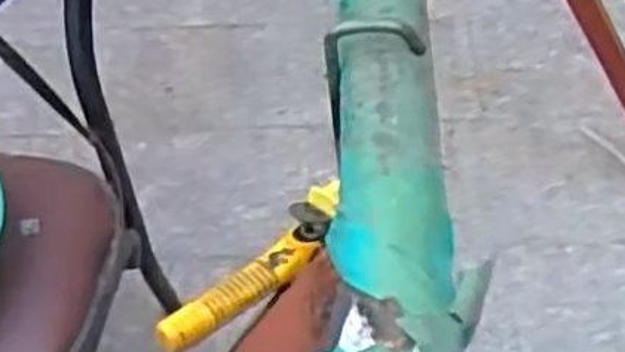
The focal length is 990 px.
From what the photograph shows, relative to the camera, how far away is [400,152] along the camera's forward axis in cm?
49.2

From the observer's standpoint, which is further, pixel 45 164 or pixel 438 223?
pixel 45 164

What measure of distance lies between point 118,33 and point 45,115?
8.96 inches

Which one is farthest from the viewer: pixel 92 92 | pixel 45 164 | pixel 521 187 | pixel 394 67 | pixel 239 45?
pixel 239 45

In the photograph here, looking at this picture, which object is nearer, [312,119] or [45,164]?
[45,164]

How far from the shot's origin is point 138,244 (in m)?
1.344

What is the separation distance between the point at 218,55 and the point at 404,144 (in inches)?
62.08

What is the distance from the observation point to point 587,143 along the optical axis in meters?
1.854

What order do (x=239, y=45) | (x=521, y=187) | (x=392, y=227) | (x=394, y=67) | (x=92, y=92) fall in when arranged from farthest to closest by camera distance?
(x=239, y=45) > (x=521, y=187) > (x=92, y=92) > (x=394, y=67) > (x=392, y=227)

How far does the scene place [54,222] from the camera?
1.256 m

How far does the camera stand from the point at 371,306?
436 millimetres

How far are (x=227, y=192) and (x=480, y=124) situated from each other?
506 millimetres

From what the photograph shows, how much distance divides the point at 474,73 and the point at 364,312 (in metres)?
1.569

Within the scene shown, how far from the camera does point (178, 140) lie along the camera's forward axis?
1.903 metres

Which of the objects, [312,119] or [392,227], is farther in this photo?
[312,119]

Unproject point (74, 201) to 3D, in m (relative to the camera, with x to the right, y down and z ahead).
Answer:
(-0.304, 0.032, 1.278)

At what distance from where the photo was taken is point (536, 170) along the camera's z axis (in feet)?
5.978

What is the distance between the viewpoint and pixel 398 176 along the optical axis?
0.484m

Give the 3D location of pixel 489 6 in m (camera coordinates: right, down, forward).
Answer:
(0.378, -0.362, 2.097)

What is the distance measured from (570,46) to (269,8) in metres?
0.634

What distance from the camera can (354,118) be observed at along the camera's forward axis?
1.685ft

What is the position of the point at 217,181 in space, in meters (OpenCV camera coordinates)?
(-0.174, 0.011, 1.824)

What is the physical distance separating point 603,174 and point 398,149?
1.402 meters
